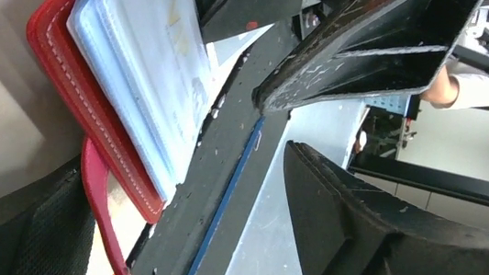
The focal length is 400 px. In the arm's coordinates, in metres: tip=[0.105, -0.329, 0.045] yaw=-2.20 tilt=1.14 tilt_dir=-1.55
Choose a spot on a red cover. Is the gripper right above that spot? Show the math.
Red cover: at (110, 155)
Going straight down, the gripper lands at: (167, 145)
Gap right in the picture ≈ -0.027 m
Gap up in the picture ≈ 0.004 m
Picture right, in the arm's axes = (cos(yaw), sin(yaw)) = (cos(-2.20), sin(-2.20)) = (-0.589, -0.808)
Picture up, in the arm's axes = (-sin(yaw), cos(yaw)) = (0.808, -0.589)
Move = gap right × picture right + gap up × picture up = -0.027 × (-0.589, -0.808) + 0.004 × (0.808, -0.589) = (0.019, 0.019) m
New position = tip + move = (0.105, -0.329) + (0.019, 0.019) = (0.124, -0.310) m
Length of the move = √(0.019² + 0.019²) = 0.027 m
Lined up (within 0.02 m)? 0.027 ≥ 0.02, so no
